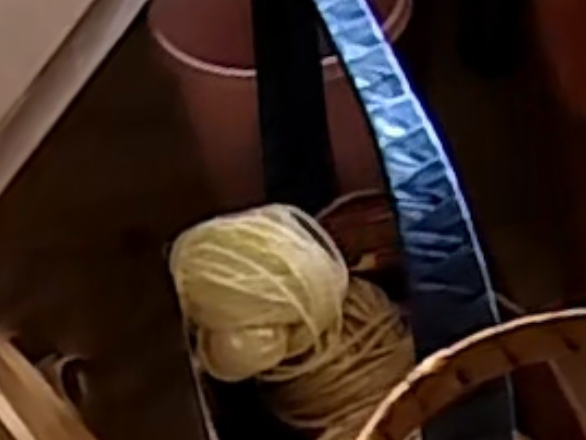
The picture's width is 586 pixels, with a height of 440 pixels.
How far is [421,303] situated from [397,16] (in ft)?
1.887

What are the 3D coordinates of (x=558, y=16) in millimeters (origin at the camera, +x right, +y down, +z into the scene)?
(207, -159, 1000)

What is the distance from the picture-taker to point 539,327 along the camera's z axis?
0.594 metres

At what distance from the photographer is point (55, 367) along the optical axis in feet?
3.725

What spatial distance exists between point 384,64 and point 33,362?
0.537 m

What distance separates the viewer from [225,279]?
1035 mm

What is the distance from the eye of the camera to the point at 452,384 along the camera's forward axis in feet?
1.935

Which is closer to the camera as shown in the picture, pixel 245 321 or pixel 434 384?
pixel 434 384

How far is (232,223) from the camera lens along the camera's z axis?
1.086m

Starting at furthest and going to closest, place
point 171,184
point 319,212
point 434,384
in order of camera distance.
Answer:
1. point 171,184
2. point 319,212
3. point 434,384

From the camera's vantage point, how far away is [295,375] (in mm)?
1079

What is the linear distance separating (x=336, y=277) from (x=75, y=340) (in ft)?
1.127

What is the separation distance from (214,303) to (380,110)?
0.363m

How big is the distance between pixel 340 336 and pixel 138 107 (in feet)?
1.116

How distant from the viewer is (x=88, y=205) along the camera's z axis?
50.28 inches

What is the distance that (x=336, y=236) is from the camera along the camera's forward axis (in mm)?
1138

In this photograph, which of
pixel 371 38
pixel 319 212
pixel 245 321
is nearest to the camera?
pixel 371 38

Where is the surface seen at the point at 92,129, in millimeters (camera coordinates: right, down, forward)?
(-201, -90, 1263)

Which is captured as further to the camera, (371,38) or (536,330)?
(371,38)

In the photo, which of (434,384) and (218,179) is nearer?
(434,384)

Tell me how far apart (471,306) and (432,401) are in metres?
0.097

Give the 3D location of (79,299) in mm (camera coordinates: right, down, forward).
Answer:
(-219, 81, 1281)

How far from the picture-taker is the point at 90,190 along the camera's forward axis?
1.274m
